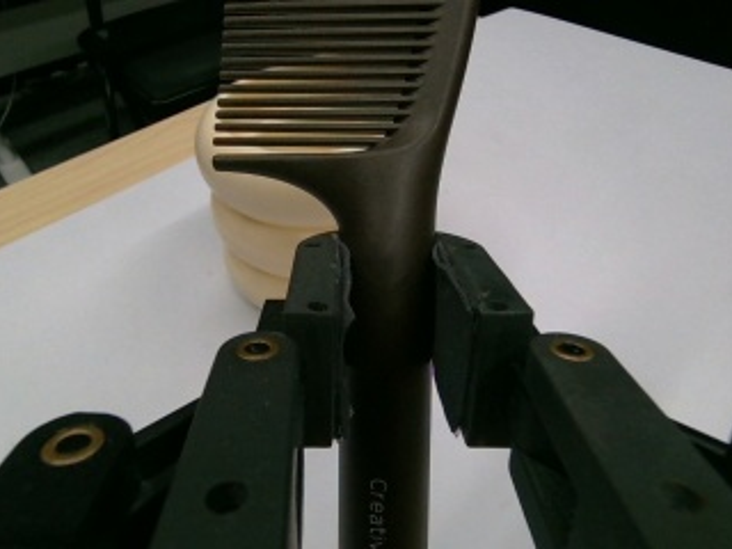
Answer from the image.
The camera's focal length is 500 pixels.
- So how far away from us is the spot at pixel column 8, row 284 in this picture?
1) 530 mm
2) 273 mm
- 2
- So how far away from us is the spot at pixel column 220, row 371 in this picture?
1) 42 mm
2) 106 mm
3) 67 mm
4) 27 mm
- 3
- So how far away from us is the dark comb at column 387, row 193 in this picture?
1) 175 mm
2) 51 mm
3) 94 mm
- 3
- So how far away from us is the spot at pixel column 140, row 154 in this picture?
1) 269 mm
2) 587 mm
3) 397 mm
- 3
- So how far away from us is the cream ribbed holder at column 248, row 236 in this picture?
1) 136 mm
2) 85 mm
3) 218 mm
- 3
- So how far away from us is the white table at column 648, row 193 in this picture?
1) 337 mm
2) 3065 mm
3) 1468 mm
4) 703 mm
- 1
